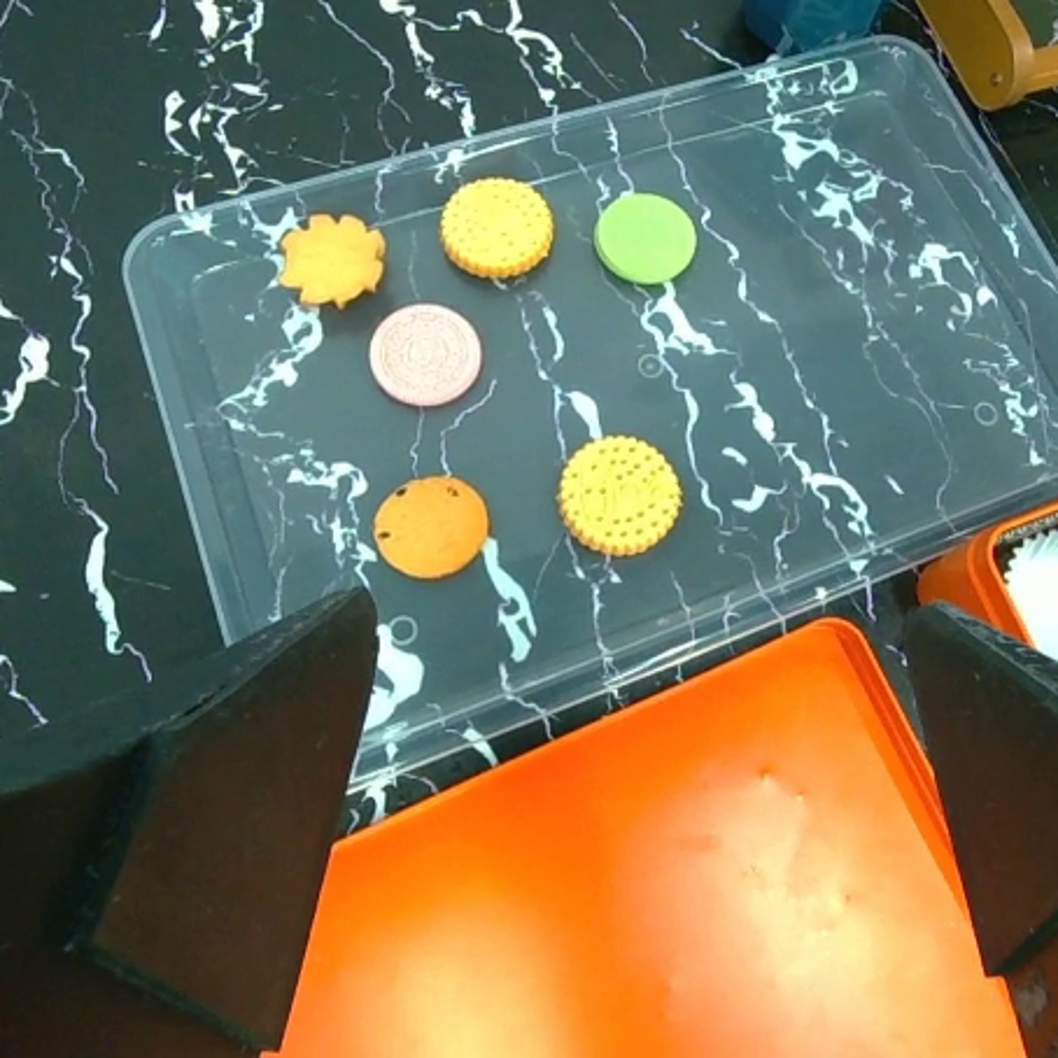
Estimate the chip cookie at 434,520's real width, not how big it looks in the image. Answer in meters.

0.042

